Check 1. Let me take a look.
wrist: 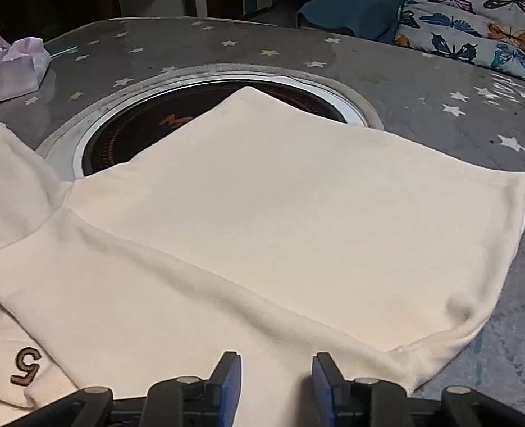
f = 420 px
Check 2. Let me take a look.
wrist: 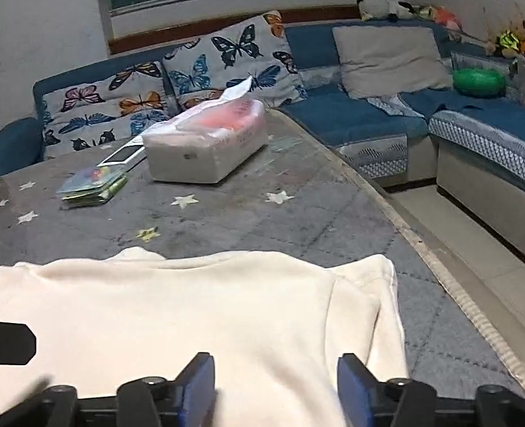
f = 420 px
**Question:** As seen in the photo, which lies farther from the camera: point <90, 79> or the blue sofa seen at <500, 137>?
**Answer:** point <90, 79>

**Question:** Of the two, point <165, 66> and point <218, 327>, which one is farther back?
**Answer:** point <165, 66>

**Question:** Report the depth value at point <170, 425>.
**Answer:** 81 mm

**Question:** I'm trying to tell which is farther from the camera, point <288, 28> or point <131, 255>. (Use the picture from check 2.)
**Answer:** point <288, 28>

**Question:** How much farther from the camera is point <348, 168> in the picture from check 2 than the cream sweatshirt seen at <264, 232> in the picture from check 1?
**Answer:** 153 mm

